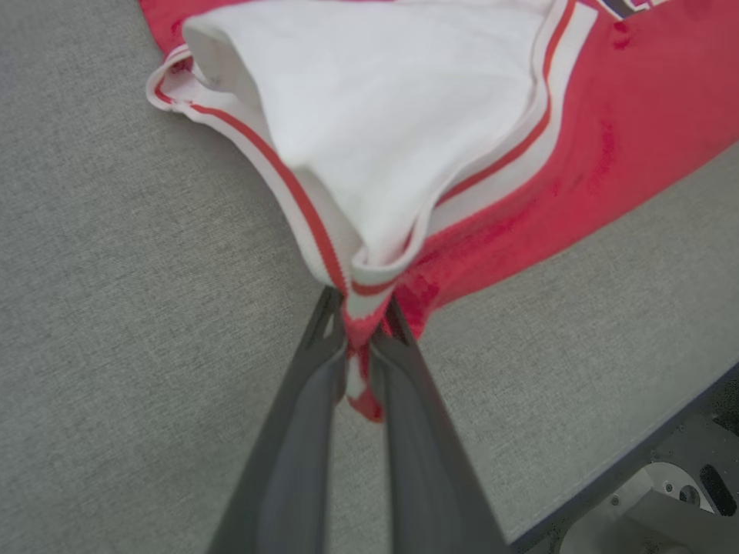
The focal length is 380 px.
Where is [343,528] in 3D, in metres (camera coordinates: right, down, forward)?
(-0.011, 0.105, 0.156)

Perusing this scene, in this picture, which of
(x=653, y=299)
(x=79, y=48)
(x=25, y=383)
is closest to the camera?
(x=25, y=383)

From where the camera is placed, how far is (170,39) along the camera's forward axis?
0.160 metres

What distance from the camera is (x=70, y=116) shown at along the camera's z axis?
15.2cm

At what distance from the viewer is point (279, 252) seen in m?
0.159

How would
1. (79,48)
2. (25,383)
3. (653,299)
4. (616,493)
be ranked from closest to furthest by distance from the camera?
(25,383)
(79,48)
(653,299)
(616,493)

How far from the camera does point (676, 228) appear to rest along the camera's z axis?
20.1cm

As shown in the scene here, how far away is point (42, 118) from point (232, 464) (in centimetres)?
17.2

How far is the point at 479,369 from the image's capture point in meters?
0.172

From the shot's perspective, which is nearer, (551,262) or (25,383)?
(25,383)

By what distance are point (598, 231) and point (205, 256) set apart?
186mm

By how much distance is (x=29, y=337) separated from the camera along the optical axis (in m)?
0.139

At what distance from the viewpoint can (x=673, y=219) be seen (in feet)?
0.659

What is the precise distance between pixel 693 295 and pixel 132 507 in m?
0.281

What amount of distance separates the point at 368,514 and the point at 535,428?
8.4cm

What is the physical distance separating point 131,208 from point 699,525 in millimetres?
471

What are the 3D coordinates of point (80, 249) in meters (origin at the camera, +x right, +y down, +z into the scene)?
(-0.121, -0.011, 0.146)

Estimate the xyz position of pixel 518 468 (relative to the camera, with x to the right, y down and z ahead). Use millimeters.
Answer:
(67, 86, 174)

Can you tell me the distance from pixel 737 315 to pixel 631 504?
0.255 metres

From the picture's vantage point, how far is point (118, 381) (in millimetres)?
144

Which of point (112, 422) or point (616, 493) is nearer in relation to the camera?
point (112, 422)

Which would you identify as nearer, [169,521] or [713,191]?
[169,521]

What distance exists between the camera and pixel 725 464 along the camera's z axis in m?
0.403
